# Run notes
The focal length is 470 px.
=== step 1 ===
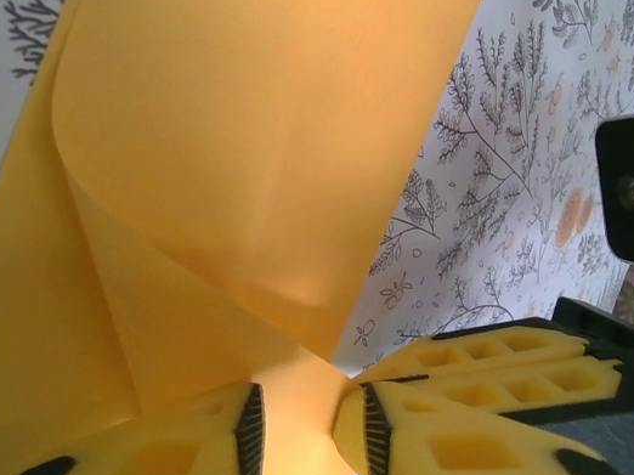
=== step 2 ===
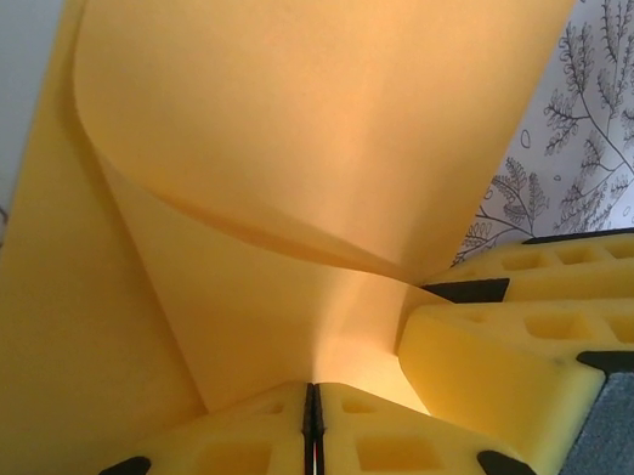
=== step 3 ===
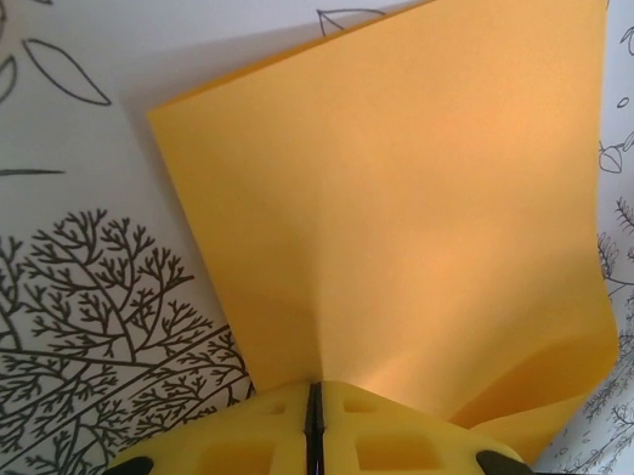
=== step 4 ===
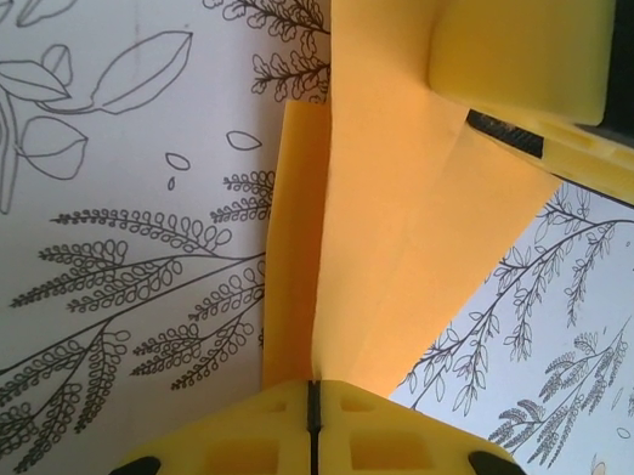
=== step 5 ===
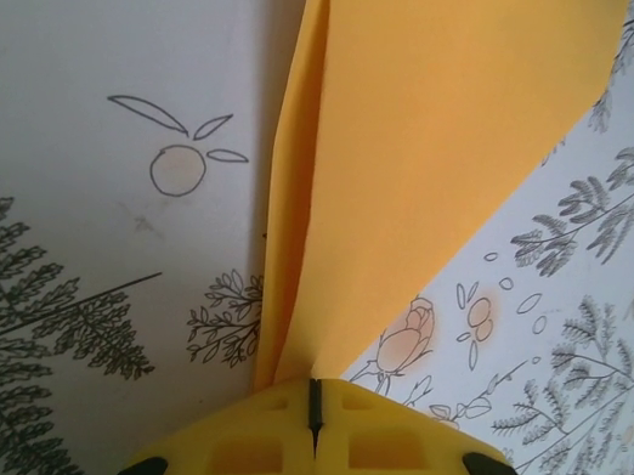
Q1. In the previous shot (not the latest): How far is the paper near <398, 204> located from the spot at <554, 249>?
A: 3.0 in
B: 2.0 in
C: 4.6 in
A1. A

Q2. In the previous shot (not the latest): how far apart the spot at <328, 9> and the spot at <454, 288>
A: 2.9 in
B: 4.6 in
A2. A

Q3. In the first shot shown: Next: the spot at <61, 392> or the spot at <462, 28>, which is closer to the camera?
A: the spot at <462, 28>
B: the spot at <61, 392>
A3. B

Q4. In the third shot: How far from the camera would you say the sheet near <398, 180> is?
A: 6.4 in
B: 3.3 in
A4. B

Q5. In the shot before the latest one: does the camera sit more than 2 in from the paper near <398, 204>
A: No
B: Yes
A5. B

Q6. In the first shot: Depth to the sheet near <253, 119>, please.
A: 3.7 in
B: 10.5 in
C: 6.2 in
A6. A

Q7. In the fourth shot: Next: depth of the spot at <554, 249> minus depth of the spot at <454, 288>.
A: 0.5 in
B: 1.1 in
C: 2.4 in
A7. B

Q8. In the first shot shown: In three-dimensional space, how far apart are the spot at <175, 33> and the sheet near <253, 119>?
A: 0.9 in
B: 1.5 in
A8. A

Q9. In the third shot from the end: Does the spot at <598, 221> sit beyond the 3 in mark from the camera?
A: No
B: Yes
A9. B

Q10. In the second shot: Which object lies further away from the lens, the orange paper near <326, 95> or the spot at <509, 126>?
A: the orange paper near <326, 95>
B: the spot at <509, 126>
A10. B

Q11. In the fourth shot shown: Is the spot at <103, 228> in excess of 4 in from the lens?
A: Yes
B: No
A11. B

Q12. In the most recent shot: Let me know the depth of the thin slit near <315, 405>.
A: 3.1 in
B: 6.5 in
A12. A

